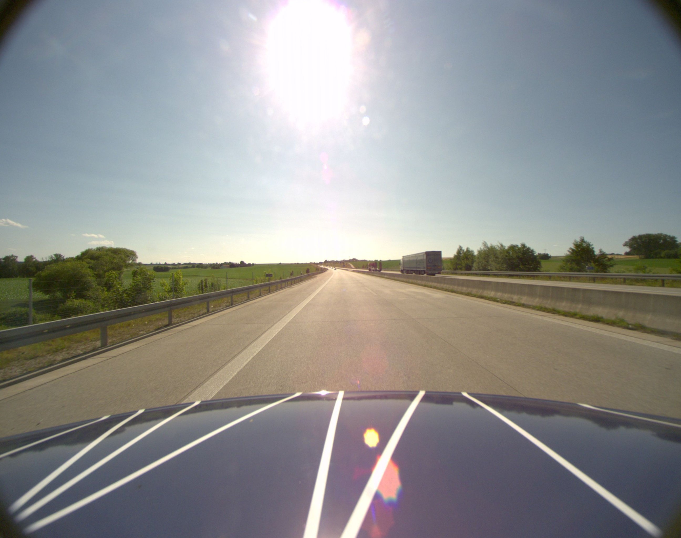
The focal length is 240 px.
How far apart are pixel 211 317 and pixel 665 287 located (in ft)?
83.3

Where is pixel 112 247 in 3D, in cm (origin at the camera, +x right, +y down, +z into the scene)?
(-5957, -624, 6214)

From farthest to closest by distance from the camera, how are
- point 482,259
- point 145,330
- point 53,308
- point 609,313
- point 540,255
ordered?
point 53,308
point 482,259
point 540,255
point 145,330
point 609,313

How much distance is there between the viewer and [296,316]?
8.67 metres

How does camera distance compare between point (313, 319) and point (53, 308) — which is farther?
point (53, 308)

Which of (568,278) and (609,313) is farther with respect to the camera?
(568,278)

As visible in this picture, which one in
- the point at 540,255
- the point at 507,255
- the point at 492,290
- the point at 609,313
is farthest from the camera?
the point at 507,255

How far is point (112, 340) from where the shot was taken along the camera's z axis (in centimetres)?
609

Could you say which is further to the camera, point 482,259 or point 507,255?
point 482,259

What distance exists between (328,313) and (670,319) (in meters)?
8.30

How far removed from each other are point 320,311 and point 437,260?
30.5 meters

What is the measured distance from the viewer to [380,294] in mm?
14636

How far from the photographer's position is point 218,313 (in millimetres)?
9691

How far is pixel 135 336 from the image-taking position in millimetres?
6363

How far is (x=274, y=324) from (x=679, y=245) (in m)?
27.0

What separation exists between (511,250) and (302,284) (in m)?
30.8

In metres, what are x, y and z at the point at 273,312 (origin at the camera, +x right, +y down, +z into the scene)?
(-2.71, 1.63, 9.55)

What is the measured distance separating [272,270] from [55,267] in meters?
39.1

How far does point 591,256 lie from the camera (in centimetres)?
2408

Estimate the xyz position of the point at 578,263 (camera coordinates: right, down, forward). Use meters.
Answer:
(24.05, -0.81, 24.27)

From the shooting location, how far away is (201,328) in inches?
283

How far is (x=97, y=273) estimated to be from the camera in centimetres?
4611

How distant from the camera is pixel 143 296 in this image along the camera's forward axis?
1351 centimetres
